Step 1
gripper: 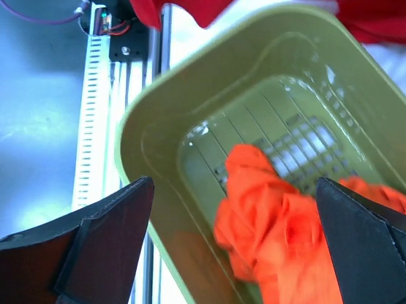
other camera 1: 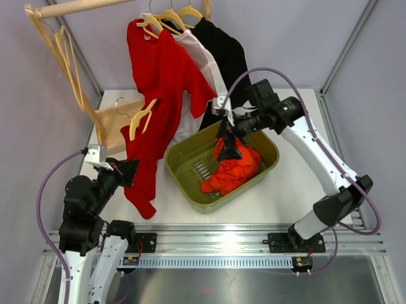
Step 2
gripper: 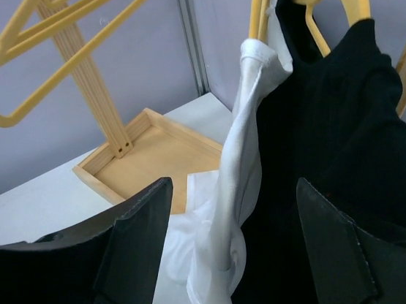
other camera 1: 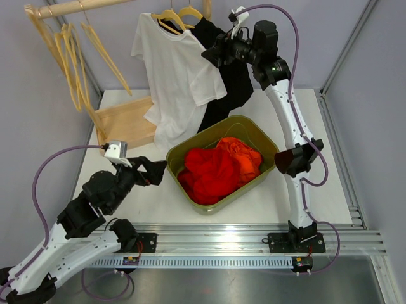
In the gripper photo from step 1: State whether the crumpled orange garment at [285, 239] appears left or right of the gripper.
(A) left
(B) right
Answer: B
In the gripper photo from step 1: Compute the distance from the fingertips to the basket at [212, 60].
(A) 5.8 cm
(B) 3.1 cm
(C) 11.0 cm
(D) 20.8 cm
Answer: D
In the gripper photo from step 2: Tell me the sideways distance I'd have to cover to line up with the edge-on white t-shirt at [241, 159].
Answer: Right by 0.5 cm.
